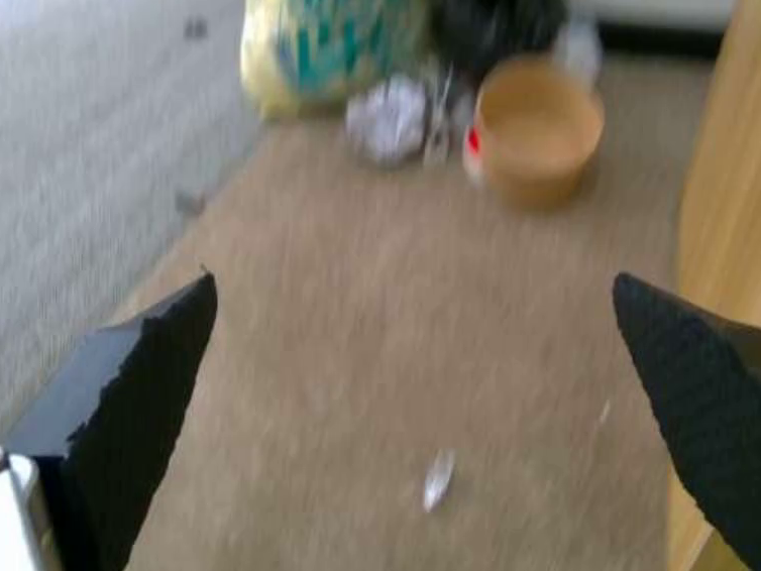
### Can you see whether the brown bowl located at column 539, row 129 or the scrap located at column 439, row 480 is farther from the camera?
Probably the brown bowl.

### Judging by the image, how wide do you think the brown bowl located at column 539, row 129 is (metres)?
I'd put it at 0.141 m.

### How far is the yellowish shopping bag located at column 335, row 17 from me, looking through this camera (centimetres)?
It's about 66.0 cm away.

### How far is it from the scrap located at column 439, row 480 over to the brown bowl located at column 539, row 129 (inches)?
Roughly 14.4 in in a straight line.

